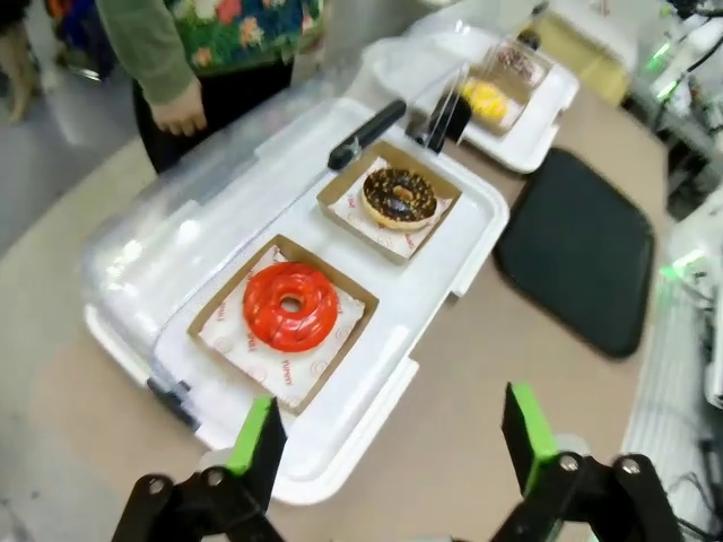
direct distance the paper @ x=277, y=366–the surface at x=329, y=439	8.7 cm
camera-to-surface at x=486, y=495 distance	37.2 cm
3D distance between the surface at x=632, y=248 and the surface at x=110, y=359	76.2 cm
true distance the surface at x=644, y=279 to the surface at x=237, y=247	61.7 cm
